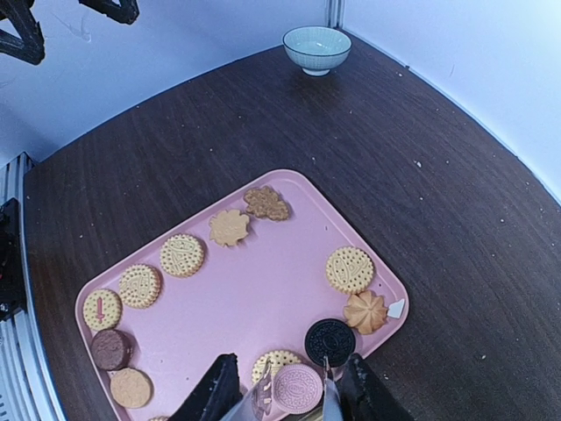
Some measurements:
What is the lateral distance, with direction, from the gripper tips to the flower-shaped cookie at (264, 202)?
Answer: left by 2.5 centimetres
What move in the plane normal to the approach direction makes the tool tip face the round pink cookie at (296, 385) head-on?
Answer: right by 0.8 centimetres and down by 14.5 centimetres
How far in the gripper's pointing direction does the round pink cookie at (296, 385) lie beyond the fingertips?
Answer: approx. 8.5 centimetres
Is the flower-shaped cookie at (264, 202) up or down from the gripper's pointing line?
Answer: down
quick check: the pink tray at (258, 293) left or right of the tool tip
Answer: left
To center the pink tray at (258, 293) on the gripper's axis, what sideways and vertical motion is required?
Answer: left by 2.8 centimetres and down by 10.2 centimetres
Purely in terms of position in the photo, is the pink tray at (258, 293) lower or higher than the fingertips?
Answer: higher
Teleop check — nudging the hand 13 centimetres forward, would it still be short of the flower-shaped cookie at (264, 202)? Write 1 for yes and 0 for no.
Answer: 1
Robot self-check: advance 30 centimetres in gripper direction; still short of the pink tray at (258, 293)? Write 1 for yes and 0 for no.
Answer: 0
